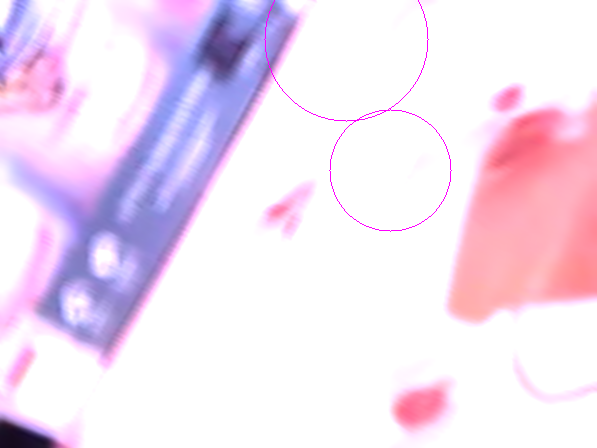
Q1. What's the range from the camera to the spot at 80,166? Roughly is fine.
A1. about 0.51 m

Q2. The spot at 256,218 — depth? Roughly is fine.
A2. about 0.52 m

